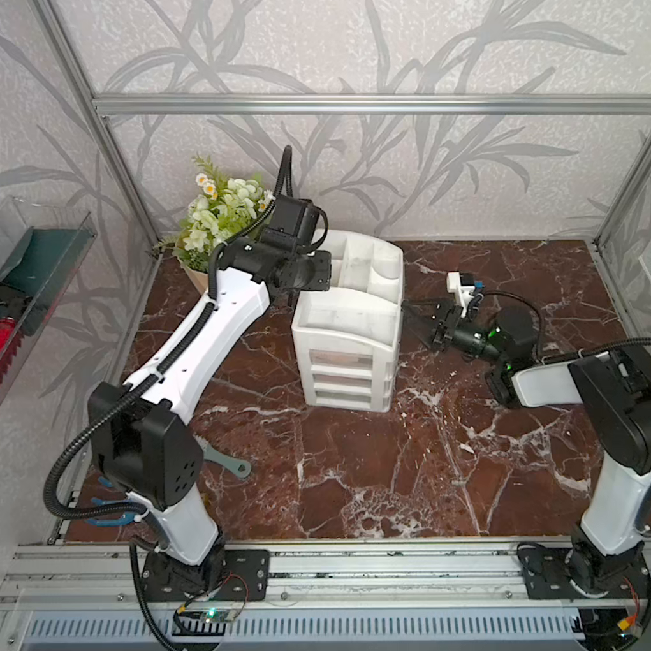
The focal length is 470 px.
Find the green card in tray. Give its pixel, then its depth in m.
(45, 257), 0.777 m
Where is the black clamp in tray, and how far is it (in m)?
(14, 300), 0.666 m
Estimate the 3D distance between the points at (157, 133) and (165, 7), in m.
0.27
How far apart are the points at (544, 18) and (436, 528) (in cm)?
92.6
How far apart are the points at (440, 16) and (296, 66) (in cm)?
28.7
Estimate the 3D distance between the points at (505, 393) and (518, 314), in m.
0.13
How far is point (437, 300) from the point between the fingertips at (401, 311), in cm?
8.4
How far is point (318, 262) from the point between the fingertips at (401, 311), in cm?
19.9
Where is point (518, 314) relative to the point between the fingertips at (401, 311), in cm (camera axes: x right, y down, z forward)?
17.8, -0.2, -10.7
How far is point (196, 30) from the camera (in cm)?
87.1
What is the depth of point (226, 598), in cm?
72.5
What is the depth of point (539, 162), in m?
1.10
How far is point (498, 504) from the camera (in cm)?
82.4
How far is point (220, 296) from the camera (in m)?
0.54
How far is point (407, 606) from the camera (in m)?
0.73
